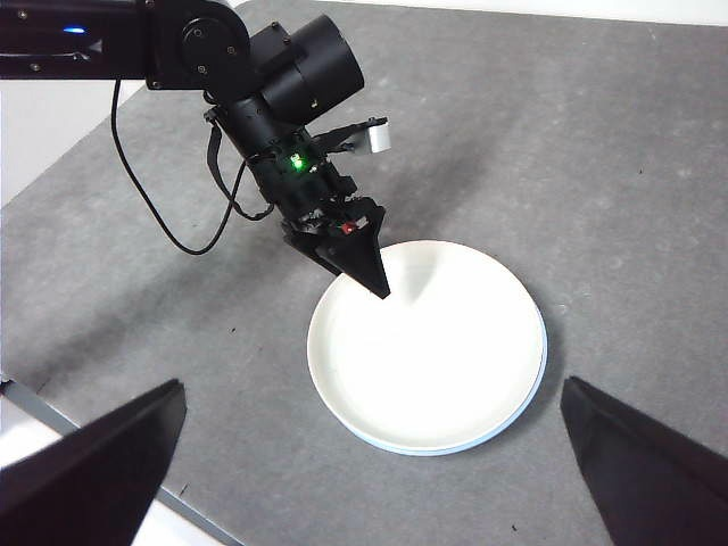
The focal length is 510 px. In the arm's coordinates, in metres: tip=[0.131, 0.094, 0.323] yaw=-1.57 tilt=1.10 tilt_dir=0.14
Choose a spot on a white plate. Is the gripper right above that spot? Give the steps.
White plate: at (427, 347)
Spot straight below the gripper: below the picture
Gap right in the picture ≈ -0.026 m
Gap up in the picture ≈ 0.195 m
Picture right, in the arm's axes = (cos(yaw), sin(yaw)) = (cos(-1.57), sin(-1.57)) = (0.001, -1.000)
Picture up, in the arm's axes = (-sin(yaw), cos(yaw)) = (1.000, 0.001)
Move = gap right × picture right + gap up × picture up = -0.026 × (0.001, -1.000) + 0.195 × (1.000, 0.001) = (0.195, 0.026) m
Target = tip + move = (0.131, 0.094) + (0.195, 0.026) = (0.326, 0.120) m
Length of the move = √(0.195² + 0.026²) = 0.197 m
Lined up (within 0.02 m)? 0.197 ≥ 0.02, so no
